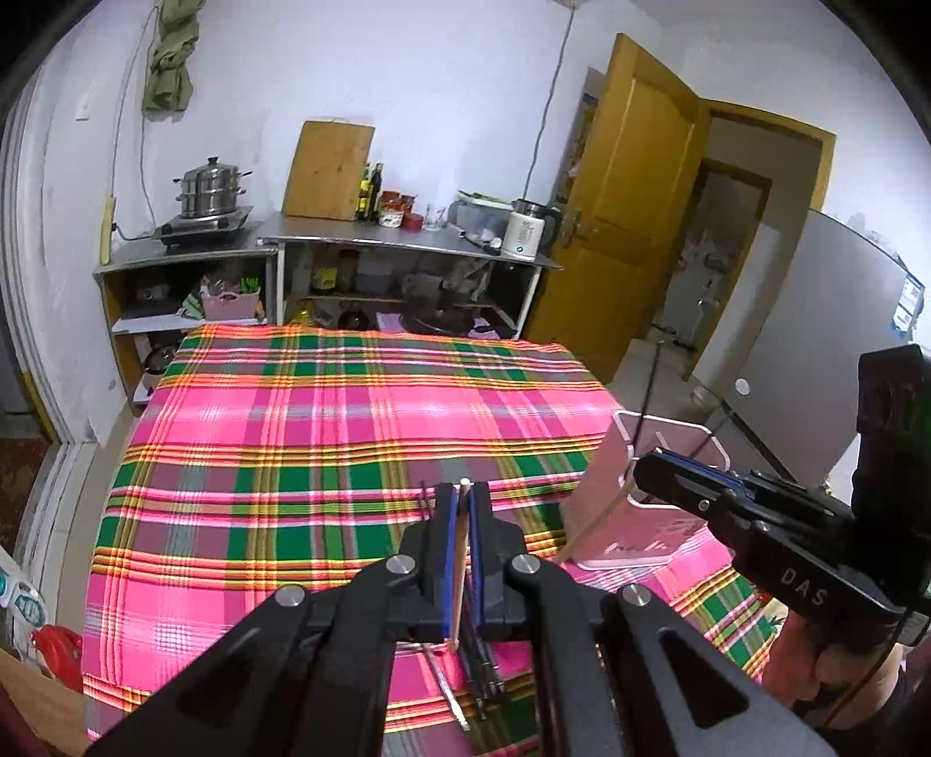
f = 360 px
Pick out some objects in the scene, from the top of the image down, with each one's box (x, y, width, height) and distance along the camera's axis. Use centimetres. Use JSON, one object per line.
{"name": "wooden door", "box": [524, 35, 186, 348], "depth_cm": 127.1}
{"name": "wooden cutting board", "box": [282, 121, 92, 100], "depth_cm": 119.1}
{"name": "clear plastic container", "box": [448, 192, 65, 47], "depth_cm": 138.7}
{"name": "white electric kettle", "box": [502, 199, 60, 60], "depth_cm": 124.6}
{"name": "portable gas stove", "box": [153, 206, 99, 44], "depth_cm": 80.3}
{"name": "pink plastic basket", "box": [201, 291, 60, 30], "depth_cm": 99.4}
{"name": "pink plastic basket", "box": [560, 410, 170, 160], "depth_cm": 29.9}

